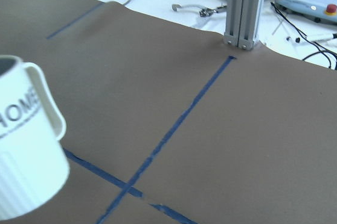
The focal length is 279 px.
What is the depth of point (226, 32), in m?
0.571
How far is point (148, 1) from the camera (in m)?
0.956
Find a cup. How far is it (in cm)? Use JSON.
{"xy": [23, 159], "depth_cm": 20.8}
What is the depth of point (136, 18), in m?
0.679
